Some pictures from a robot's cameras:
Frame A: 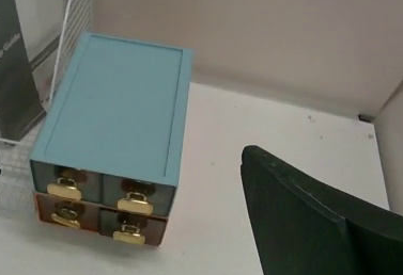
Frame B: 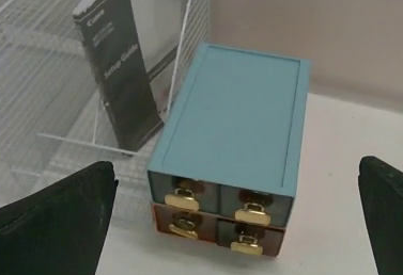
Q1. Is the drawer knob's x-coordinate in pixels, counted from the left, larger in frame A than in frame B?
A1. no

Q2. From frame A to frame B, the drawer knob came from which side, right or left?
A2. left

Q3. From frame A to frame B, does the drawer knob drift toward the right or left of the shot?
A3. right

